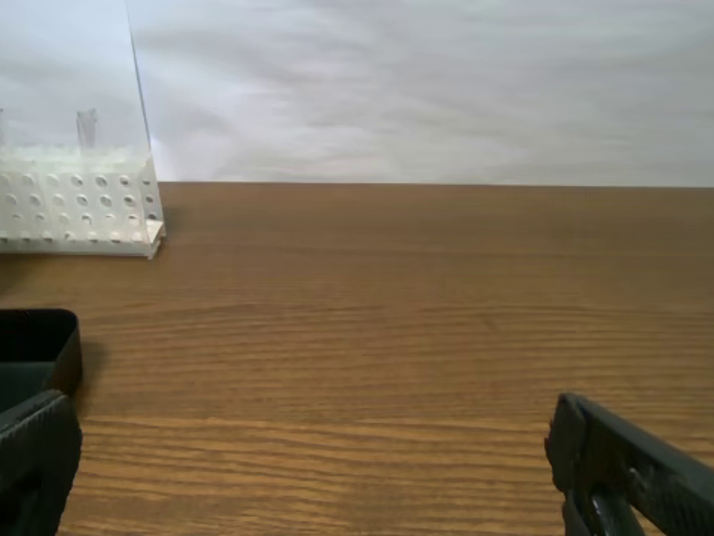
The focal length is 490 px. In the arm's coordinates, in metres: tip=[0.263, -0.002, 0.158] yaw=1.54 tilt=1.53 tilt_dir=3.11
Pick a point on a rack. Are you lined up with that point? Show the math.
Rack: at (63, 212)
Going straight down, the gripper lands: below the image
Error right in the image ~ -0.237 m
Error up in the image ~ 0.343 m
Image right, in the arm's axes = (cos(yaw), sin(yaw)) = (cos(1.54), sin(1.54)) = (0.031, 1.000)
Image up, in the arm's axes = (-sin(yaw), cos(yaw)) = (-1.000, 0.031)
Move = error right * image right + error up * image up = -0.237 * (0.031, 1.000) + 0.343 * (-1.000, 0.031) = (-0.350, -0.226) m
Goal = tip + move = (0.263, -0.002) + (-0.350, -0.226) = (-0.087, -0.228) m
Length of the move = sqrt((-0.350)**2 + (-0.226)**2) = 0.417 m
Lined up (within 0.02 m)? 0.417 >= 0.02, so no
